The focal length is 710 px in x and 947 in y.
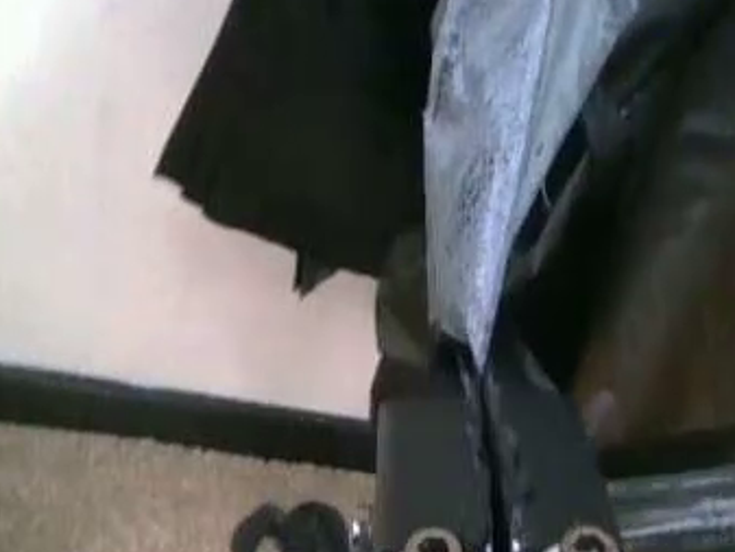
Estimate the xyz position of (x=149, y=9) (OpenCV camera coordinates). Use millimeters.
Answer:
(-134, -123, 463)

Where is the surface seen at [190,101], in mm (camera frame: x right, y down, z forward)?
(-106, -78, 447)

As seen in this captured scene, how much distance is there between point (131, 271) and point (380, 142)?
0.746 ft

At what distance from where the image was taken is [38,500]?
1.912ft

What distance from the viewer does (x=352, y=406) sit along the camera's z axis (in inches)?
26.30

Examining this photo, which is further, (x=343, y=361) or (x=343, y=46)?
(x=343, y=361)

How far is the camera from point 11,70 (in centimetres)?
47.2

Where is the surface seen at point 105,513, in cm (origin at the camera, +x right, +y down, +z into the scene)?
(-21.9, 15.1, 59.6)

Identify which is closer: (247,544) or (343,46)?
(343,46)

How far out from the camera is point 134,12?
1.518 ft

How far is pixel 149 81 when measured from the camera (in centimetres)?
48.6

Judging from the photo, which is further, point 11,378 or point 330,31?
point 11,378

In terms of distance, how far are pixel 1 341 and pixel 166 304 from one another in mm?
134

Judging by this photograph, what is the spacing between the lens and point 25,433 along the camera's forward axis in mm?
613

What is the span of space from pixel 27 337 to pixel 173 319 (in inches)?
4.52

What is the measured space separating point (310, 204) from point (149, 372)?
22.8cm

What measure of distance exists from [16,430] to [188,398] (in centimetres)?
14.4

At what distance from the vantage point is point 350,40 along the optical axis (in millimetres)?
416

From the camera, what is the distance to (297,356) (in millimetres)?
626

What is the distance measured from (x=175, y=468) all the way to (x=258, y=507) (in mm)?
79

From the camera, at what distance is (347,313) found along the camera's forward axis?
1.993ft
